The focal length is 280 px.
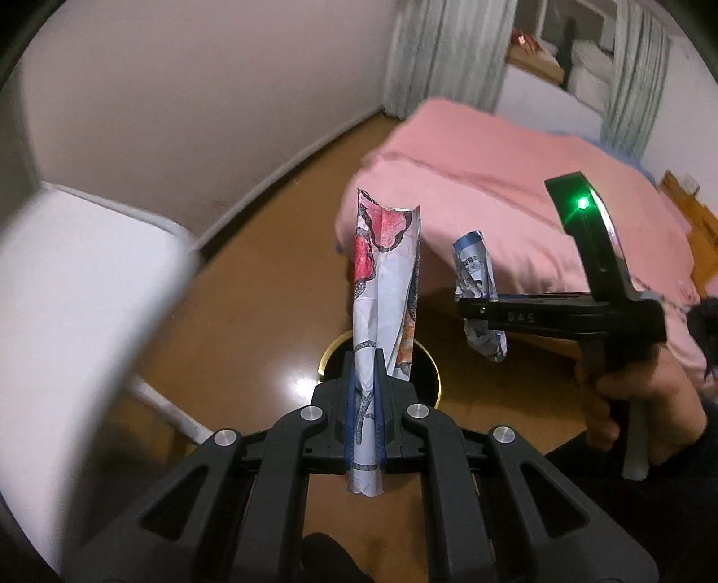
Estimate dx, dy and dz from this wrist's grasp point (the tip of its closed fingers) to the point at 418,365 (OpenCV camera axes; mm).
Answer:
(133, 133, 463)

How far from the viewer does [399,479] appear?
570mm

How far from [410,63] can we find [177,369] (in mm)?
2823

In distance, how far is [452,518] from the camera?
0.040 m

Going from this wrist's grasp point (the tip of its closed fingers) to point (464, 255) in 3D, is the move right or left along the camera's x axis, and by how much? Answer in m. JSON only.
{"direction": "right", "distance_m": 0.093}

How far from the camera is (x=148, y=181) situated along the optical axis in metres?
0.531

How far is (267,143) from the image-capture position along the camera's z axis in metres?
0.973

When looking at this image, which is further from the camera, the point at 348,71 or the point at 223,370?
the point at 348,71

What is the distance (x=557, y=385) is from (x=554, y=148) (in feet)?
4.929

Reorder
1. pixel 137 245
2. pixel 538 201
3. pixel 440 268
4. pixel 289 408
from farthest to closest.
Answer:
pixel 538 201 > pixel 289 408 > pixel 440 268 > pixel 137 245

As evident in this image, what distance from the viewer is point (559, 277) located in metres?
0.474

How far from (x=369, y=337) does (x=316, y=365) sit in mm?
675

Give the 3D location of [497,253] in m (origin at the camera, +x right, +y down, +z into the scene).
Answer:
(0.270, -0.072, 0.485)

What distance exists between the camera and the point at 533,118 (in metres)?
1.782

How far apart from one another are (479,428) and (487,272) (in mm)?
642

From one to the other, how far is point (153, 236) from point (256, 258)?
0.889 metres

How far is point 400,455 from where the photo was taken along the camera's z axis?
0.063 m

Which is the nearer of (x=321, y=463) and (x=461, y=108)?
(x=321, y=463)

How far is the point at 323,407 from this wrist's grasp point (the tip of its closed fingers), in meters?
0.049

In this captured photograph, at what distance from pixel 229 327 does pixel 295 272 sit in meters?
0.304

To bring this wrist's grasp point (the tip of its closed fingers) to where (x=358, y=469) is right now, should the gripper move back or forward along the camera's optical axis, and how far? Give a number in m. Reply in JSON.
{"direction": "back", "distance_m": 0.042}

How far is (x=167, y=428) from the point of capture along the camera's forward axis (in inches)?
21.41

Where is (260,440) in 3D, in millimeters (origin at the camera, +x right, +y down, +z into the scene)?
(-30, 45, 70)

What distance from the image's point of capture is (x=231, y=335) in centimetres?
76.7

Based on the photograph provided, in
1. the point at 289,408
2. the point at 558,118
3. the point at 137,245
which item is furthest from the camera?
the point at 558,118

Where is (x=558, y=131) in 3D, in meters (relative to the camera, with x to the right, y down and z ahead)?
(1.859, -1.477, 1.729)

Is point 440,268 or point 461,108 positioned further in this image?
point 461,108
